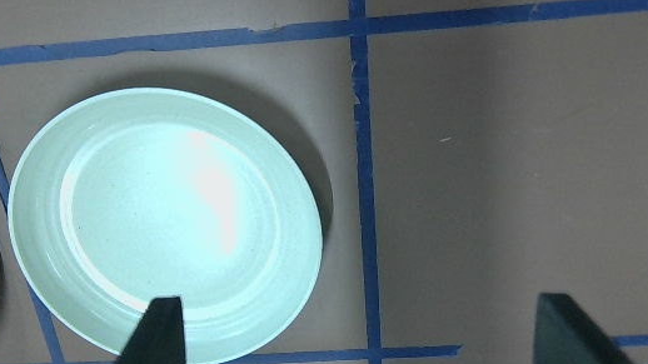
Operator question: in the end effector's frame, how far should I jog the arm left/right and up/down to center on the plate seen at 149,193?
To line the gripper up with the plate seen at 149,193 in its own frame, it should move 12.3 cm left and 2.2 cm down.
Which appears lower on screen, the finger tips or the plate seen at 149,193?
The finger tips are lower in the image.
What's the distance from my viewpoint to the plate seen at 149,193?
The depth is 37.5 cm.
